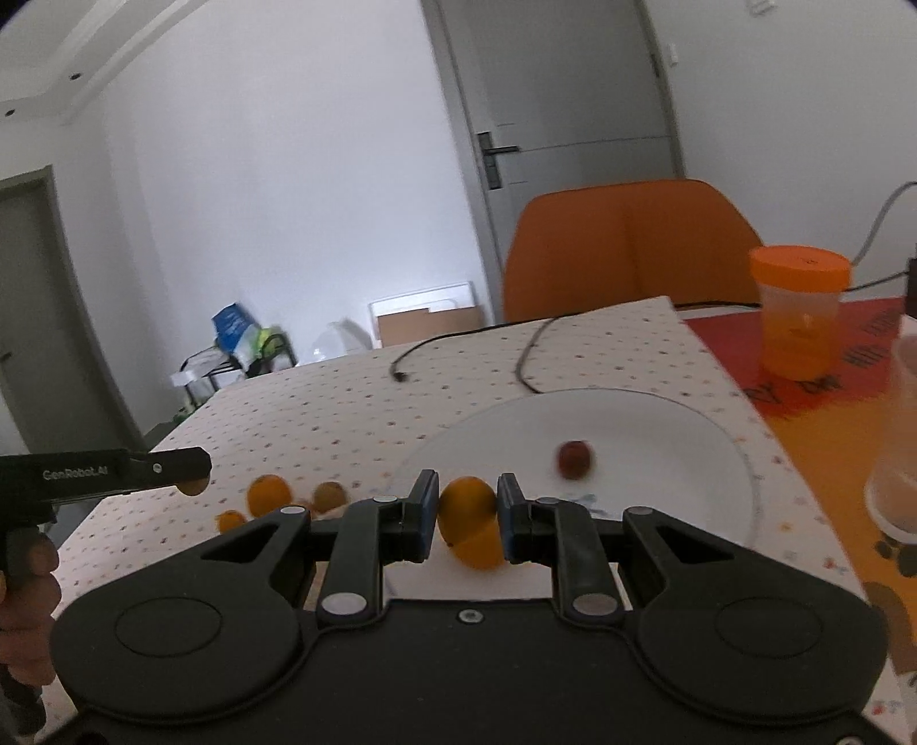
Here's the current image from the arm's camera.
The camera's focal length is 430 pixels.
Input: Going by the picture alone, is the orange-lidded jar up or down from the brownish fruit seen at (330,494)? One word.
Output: up
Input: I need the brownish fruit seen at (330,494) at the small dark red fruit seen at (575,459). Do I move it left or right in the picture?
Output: right
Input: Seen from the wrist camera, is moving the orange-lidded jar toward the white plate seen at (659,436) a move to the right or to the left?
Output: left
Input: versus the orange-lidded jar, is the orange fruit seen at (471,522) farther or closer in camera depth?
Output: closer
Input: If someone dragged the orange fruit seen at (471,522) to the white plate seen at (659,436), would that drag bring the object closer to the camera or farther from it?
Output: farther
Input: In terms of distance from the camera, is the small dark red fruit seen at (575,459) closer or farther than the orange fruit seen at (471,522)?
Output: farther
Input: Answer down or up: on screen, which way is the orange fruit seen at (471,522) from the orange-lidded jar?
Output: down
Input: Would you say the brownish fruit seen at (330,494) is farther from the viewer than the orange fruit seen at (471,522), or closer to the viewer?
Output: farther
